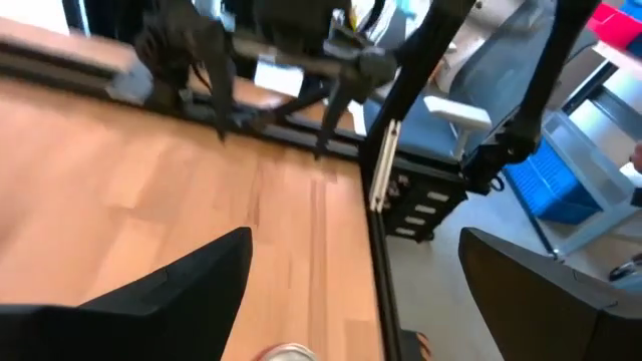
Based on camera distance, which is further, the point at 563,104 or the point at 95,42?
the point at 563,104

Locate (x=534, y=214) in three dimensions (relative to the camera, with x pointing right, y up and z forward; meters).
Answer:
(1.414, -0.204, 2.167)

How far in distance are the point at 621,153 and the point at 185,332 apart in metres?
2.819

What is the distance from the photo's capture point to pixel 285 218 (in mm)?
477

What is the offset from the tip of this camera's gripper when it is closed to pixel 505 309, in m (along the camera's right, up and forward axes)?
(0.037, -0.013, -0.027)

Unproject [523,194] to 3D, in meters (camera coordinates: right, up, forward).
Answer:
(1.424, -0.073, 2.305)

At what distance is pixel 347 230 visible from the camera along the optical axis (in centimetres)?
50.3

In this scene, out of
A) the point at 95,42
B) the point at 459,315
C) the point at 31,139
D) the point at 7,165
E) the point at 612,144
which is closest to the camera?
the point at 7,165

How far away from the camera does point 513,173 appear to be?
8.052 feet

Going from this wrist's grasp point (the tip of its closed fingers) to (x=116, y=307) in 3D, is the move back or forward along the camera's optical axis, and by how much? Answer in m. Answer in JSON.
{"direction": "back", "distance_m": 0.053}

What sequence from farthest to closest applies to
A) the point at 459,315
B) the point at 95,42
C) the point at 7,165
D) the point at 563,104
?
the point at 563,104 > the point at 459,315 > the point at 95,42 > the point at 7,165

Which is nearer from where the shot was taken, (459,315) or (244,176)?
(244,176)

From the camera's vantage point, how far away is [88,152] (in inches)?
17.34

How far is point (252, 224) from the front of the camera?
1.482 ft

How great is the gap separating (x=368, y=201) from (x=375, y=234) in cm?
6.9

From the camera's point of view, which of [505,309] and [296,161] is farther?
[296,161]

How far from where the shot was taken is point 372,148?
590mm

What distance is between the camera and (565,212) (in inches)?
82.81

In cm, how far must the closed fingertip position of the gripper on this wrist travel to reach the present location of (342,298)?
33.8

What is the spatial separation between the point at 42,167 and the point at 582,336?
53.2 cm

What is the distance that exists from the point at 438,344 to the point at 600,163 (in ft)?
5.593

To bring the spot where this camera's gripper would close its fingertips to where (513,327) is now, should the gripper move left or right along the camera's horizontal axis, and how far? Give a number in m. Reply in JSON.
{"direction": "right", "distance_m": 0.037}

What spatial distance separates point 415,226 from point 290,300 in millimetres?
424

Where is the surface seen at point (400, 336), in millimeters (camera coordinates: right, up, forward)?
(98, -194, 411)

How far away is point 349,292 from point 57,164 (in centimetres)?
41.3

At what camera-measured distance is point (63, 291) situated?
0.324m

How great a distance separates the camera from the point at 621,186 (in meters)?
1.933
